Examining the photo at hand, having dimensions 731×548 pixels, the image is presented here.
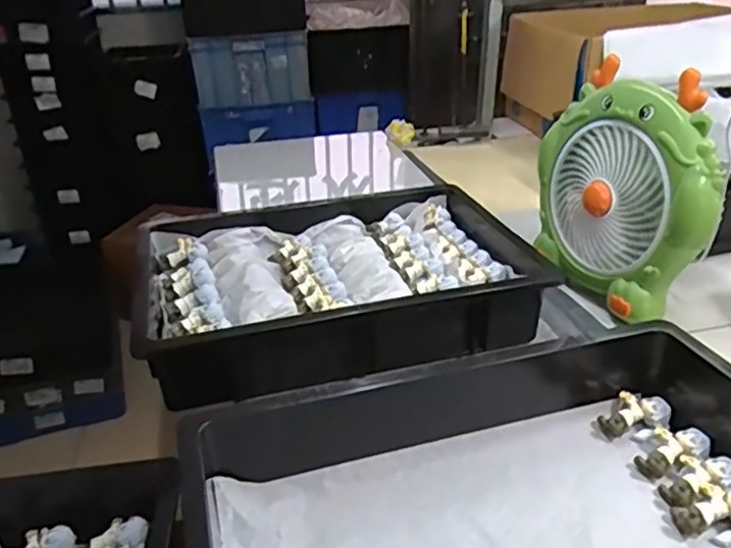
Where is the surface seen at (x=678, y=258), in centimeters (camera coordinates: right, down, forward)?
(32.2, -1.6, 65.4)

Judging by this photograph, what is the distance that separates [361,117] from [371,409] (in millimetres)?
2180

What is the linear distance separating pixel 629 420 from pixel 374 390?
23.0cm

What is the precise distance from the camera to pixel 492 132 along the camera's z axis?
4.535ft

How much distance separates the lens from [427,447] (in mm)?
536

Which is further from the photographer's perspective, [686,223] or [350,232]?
[350,232]

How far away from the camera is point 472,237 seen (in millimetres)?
818

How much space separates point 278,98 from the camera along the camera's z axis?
2528mm

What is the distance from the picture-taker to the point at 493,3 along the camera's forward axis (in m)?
1.180

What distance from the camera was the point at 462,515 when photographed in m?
0.483

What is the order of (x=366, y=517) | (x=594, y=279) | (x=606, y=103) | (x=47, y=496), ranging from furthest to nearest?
(x=594, y=279) > (x=606, y=103) > (x=47, y=496) > (x=366, y=517)

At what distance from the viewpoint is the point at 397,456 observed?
528 millimetres

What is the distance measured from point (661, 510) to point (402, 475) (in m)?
0.199

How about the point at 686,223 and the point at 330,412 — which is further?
the point at 686,223

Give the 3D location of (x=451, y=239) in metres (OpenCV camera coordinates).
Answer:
(0.111, -0.044, 0.821)

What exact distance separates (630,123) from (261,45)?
6.276 feet

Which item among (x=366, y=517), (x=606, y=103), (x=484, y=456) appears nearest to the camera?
(x=366, y=517)

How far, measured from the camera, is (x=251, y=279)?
747 millimetres

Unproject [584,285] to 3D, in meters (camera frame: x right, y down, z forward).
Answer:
(0.276, 0.015, 0.800)

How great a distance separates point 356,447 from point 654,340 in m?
0.271

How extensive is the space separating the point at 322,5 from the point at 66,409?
1.634 metres

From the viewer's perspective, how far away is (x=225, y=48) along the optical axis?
2.351m

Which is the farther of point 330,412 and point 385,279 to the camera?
point 385,279
